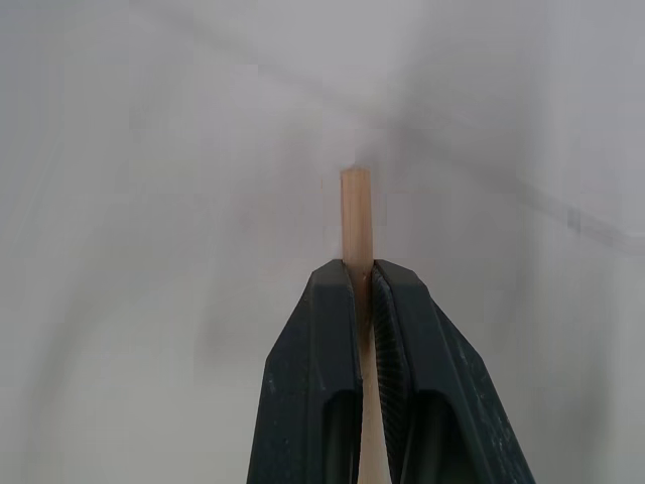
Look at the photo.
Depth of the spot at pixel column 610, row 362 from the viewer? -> Close to 12.3 cm.
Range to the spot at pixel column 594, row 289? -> The camera is 12.7 cm from the spot at pixel column 594, row 289.
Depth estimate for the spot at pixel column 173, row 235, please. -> Estimated at 11.6 cm.
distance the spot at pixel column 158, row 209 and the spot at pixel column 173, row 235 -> The distance is about 0.9 cm.
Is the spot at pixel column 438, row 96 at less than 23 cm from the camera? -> Yes
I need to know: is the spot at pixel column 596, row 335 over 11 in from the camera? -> No
